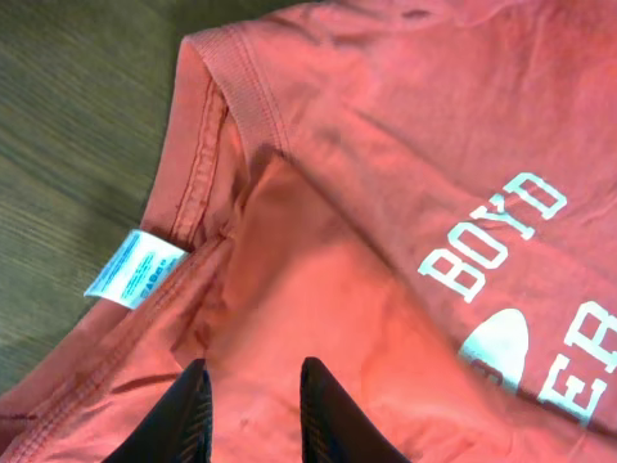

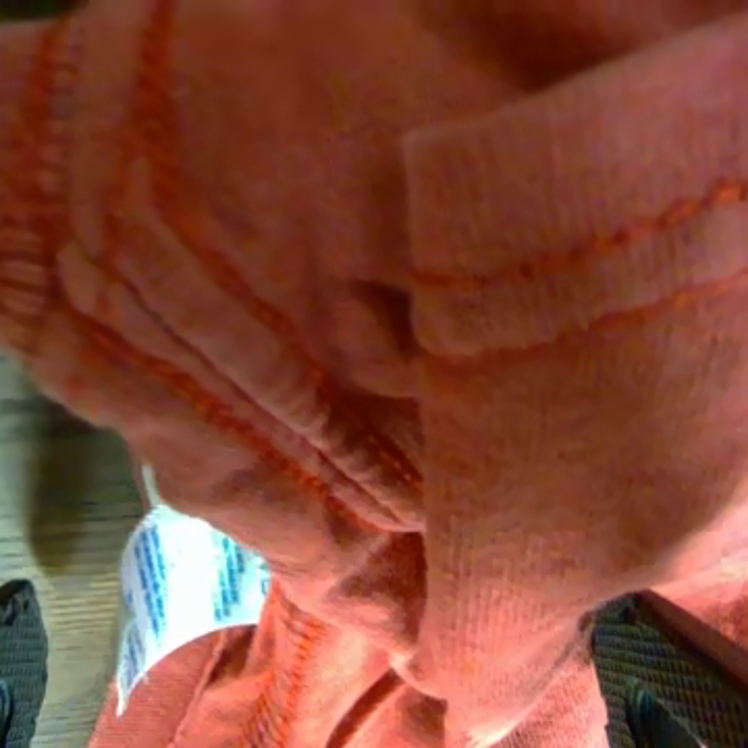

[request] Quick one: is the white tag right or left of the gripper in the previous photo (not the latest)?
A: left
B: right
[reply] A
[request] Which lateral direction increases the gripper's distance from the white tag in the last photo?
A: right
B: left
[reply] A
